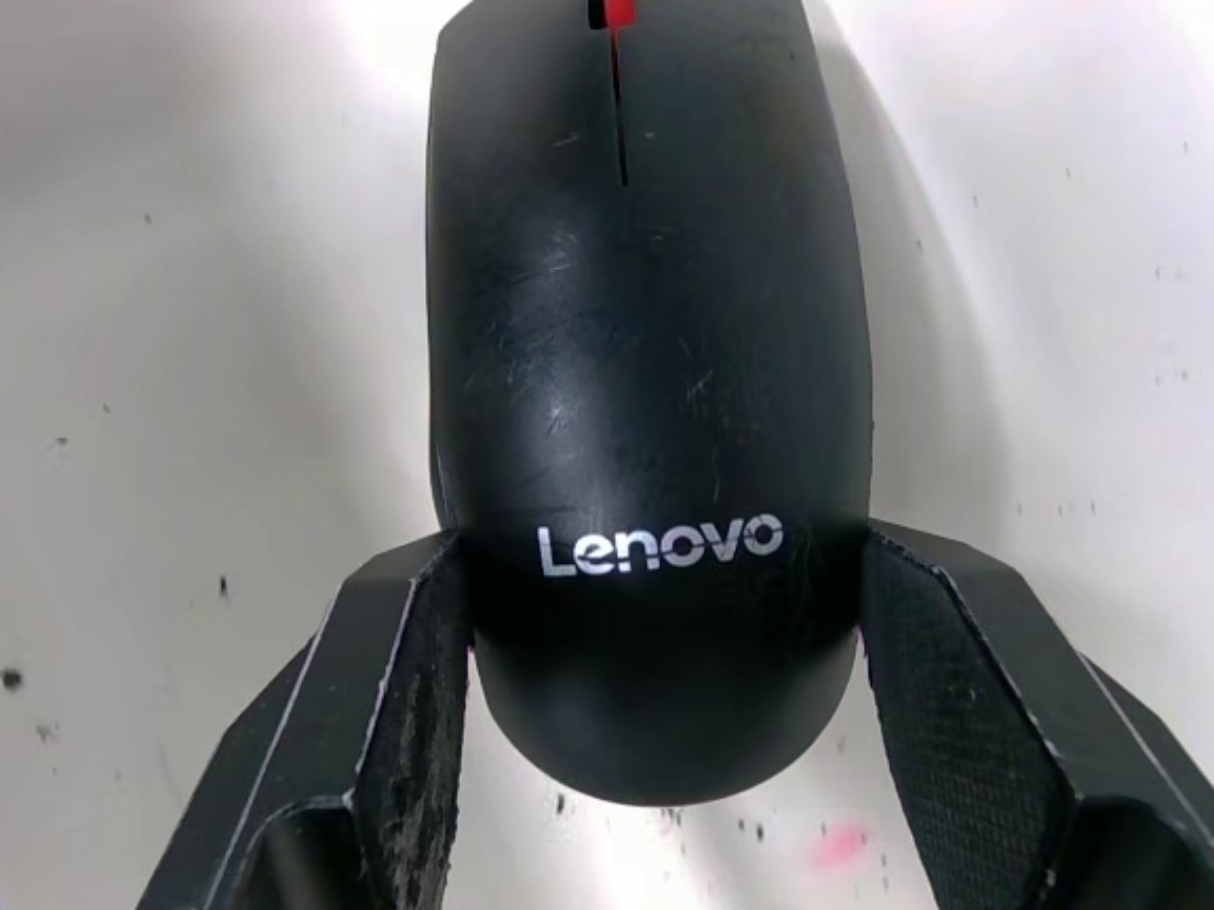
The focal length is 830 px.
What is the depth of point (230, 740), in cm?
6.1
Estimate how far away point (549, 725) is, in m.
0.09
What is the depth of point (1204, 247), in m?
0.13
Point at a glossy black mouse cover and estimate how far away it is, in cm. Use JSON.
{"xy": [654, 384], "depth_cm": 8.8}
